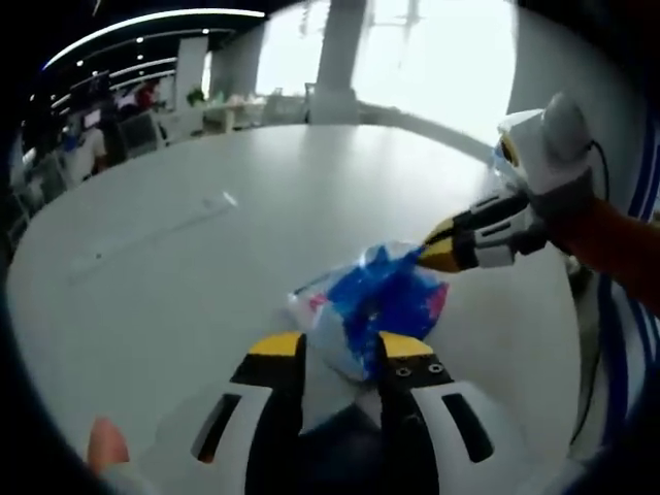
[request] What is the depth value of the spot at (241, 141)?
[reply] 61.7 cm
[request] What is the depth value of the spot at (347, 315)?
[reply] 13.7 cm
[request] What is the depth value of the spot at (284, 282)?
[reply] 20.6 cm
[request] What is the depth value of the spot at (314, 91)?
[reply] 105.5 cm
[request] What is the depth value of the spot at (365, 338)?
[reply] 15.2 cm
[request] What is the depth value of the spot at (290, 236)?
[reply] 26.2 cm
